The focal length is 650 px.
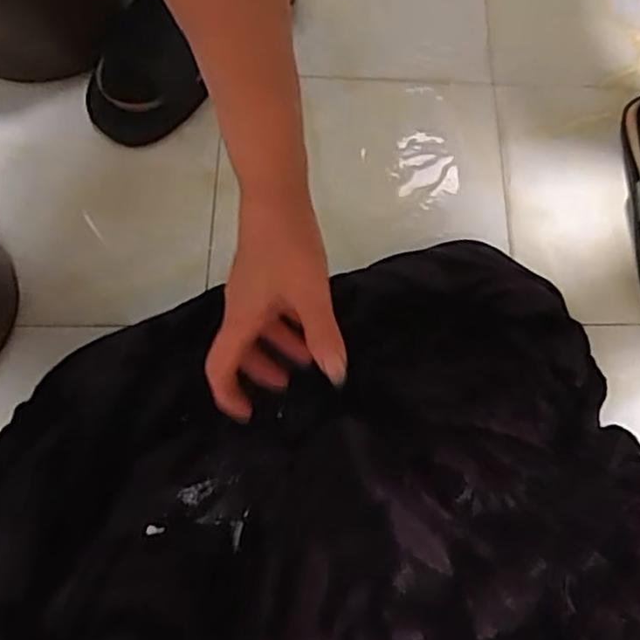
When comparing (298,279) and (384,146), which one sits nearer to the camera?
(298,279)

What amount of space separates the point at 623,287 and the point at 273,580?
441mm

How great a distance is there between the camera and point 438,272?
1.963ft

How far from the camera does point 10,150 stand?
729 mm

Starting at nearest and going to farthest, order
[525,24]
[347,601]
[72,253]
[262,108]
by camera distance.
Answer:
[262,108] → [347,601] → [72,253] → [525,24]

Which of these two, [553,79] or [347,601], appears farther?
[553,79]

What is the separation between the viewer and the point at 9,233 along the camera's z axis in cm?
68.6

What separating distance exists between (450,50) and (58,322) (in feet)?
1.719

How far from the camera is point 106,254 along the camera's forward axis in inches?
27.04

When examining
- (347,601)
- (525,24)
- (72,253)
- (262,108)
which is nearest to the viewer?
(262,108)

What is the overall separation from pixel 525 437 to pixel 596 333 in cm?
17.3

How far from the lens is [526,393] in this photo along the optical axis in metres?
0.511

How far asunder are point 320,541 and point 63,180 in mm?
472

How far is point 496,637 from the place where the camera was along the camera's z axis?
41.6 cm

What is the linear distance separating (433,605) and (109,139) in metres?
0.560

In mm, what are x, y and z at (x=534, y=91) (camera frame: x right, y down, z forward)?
(251, -261, 718)

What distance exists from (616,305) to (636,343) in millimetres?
44

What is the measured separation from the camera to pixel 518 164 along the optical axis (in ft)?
2.227

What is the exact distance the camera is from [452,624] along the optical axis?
1.324 ft

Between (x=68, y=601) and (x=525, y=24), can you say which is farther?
(x=525, y=24)

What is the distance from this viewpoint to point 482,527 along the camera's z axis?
441 mm

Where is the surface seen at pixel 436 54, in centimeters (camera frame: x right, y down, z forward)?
(14.8, -31.6, 77.3)

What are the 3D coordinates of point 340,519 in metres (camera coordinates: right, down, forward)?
(0.018, 0.137, 0.443)
